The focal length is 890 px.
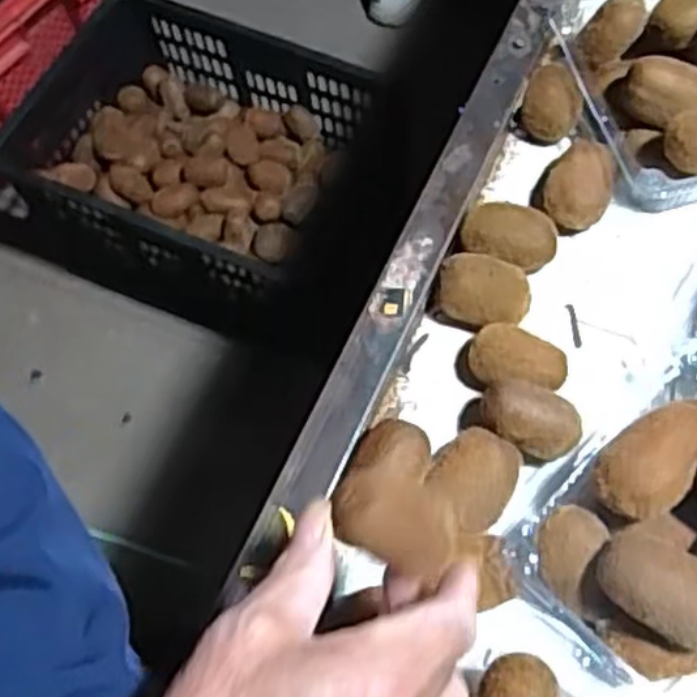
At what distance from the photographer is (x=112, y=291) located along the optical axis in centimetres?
145.2

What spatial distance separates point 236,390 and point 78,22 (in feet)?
1.975

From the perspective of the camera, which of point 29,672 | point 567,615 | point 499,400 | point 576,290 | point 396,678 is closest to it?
point 396,678

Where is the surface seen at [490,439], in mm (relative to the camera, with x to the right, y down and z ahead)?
(79, 50, 489)

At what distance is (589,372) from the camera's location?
525 millimetres

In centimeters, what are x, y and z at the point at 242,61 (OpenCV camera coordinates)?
(-15.3, -42.5, 133.4)

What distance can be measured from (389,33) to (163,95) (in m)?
0.455

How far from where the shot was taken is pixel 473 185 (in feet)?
1.799

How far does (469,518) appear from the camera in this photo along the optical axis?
476 millimetres

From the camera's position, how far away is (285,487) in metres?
0.487

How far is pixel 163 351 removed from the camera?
1.414 meters

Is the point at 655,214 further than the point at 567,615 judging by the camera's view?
Yes

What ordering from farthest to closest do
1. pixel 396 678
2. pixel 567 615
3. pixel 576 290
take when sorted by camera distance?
pixel 576 290
pixel 567 615
pixel 396 678

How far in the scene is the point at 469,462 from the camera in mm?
483

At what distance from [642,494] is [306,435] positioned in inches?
7.20

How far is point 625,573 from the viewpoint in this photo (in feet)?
1.376

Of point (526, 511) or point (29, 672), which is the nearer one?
point (29, 672)

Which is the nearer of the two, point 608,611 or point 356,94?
point 608,611

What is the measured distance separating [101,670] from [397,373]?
243 mm

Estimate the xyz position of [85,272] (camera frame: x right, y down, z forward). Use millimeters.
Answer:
(-404, -122, 1466)

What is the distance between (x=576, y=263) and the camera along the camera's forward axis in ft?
1.836

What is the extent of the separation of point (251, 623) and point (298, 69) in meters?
1.096

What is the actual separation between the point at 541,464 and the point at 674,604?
12.4 centimetres
